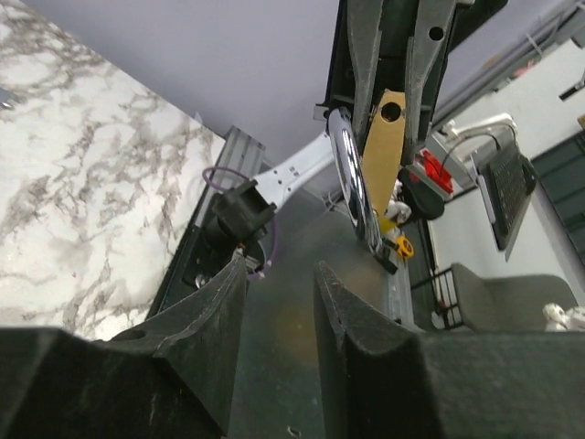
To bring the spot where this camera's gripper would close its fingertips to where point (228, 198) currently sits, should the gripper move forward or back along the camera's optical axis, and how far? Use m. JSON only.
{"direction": "forward", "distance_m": 0.371}

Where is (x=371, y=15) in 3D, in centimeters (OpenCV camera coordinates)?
(4.1, -11.2, 19.1)

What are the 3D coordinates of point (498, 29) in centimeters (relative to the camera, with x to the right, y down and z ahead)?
(34.3, -32.6, 59.5)

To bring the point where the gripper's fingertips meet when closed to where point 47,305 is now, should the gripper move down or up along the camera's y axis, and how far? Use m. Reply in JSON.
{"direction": "down", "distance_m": 0.081}

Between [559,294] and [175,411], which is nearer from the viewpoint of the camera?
[175,411]

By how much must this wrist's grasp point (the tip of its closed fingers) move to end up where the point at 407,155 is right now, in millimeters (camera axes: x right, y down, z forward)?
(57, -49, 13)

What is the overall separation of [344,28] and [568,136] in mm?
2763

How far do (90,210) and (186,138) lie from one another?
259 millimetres

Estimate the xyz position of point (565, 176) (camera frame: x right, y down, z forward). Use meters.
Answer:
(1.653, -0.287, 2.163)

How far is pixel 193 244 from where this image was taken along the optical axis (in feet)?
1.948

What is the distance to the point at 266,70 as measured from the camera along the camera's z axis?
70.4 cm

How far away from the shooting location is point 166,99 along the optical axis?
0.768 metres

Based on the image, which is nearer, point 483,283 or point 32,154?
point 32,154

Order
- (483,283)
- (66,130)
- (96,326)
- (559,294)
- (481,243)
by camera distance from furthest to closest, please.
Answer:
(481,243) → (483,283) → (559,294) → (66,130) → (96,326)

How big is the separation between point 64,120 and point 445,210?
2.879 meters

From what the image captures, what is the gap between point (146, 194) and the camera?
0.593 m

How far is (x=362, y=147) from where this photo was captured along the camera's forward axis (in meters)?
0.166

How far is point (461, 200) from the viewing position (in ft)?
9.363

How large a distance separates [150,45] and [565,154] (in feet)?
8.232

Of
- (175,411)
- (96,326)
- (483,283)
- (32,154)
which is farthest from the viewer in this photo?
(483,283)

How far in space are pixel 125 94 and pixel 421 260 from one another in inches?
97.74

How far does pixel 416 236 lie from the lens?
2.879m

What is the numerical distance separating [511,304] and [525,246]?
42.9 cm

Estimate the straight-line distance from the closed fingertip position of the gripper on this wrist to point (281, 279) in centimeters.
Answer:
54.4

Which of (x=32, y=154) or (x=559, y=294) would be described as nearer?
(x=32, y=154)

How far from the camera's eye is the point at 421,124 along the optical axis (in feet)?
0.721

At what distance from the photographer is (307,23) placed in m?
0.629
